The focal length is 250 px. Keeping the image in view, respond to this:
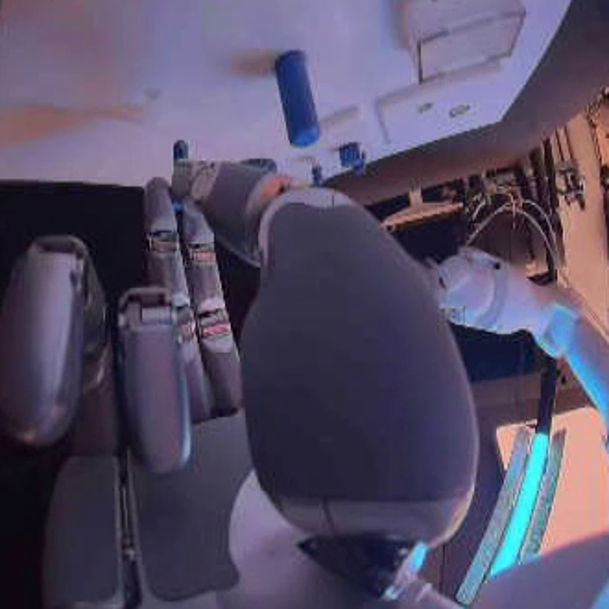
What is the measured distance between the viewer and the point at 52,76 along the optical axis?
0.052 meters

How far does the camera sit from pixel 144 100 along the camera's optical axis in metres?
0.100

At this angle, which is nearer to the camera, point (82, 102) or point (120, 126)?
point (82, 102)

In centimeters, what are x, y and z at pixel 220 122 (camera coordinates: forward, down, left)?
(15.2, -10.5, 5.8)

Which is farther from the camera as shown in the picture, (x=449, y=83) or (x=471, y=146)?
(x=471, y=146)

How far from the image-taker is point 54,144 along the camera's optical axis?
0.293 ft

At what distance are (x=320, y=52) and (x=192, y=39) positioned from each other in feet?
0.239

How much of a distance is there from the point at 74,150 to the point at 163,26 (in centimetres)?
10.7

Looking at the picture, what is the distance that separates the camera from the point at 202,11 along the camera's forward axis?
0.222ft

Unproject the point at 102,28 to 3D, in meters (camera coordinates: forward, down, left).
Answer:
(0.050, -0.086, 0.075)

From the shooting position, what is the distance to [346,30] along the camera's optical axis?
10.1 cm

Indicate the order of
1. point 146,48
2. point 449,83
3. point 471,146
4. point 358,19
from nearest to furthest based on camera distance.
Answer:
point 146,48 < point 358,19 < point 449,83 < point 471,146

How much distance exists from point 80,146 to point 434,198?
1.887 metres

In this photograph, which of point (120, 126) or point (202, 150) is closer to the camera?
point (120, 126)

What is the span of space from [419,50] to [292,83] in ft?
0.237

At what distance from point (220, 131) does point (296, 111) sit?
0.094m

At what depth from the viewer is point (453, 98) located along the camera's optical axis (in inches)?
7.00

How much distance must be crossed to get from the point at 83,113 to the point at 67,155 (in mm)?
49

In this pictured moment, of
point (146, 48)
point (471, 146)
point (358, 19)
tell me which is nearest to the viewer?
point (146, 48)

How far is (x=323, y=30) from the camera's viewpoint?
0.099 m

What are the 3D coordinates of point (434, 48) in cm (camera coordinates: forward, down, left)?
(9.9, -10.5, -7.7)

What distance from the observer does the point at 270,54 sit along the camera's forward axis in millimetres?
106

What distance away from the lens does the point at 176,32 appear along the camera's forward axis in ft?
0.234
